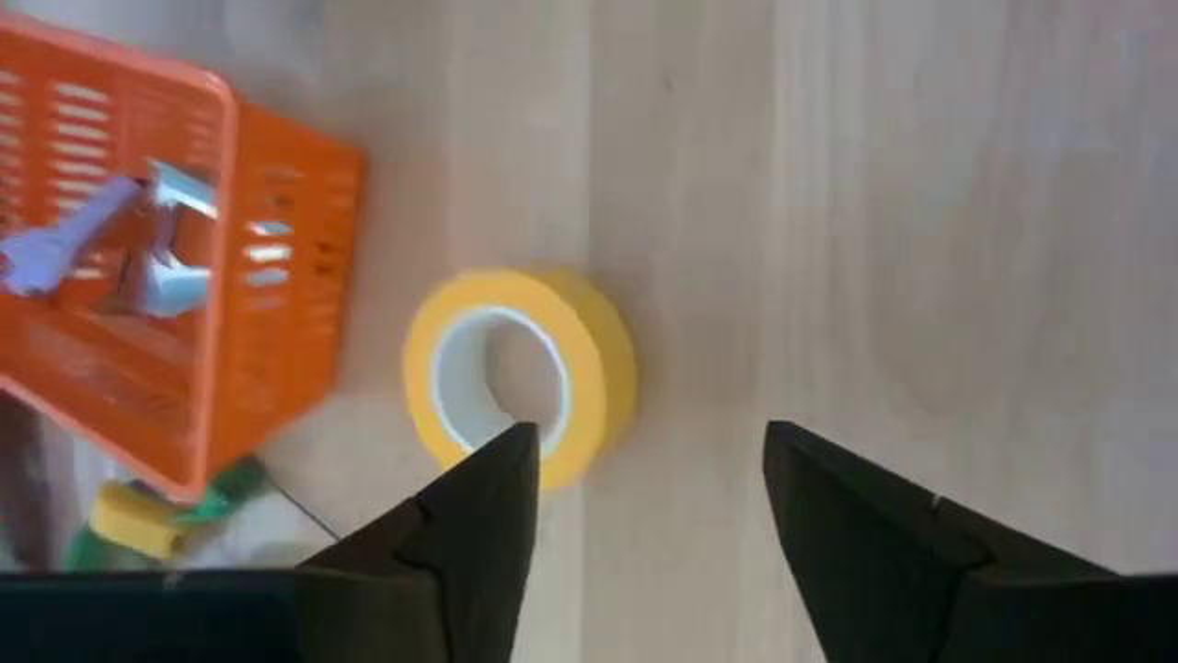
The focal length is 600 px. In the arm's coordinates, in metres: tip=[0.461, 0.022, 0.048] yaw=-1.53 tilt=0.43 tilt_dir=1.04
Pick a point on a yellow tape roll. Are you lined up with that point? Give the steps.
Yellow tape roll: at (521, 378)
Going straight down, the gripper lands at: (704, 386)
Offset right in the picture ≈ -0.055 m
Offset up in the picture ≈ -0.002 m
Picture right, in the arm's axes = (cos(yaw), sin(yaw)) = (cos(-1.53), sin(-1.53)) = (0.041, -0.999)
Picture up, in the arm's axes = (-sin(yaw), cos(yaw)) = (0.999, 0.041)
Move = offset right × picture right + offset up × picture up = -0.055 × (0.041, -0.999) + (-0.002) × (0.999, 0.041) = (-0.004, 0.055) m
Goal = tip + move = (0.461, 0.022) + (-0.004, 0.055) = (0.457, 0.077) m
Length of the move = √((-0.004)² + 0.055²) = 0.055 m
Lined up (within 0.02 m)? 0.055 ≥ 0.02, so no
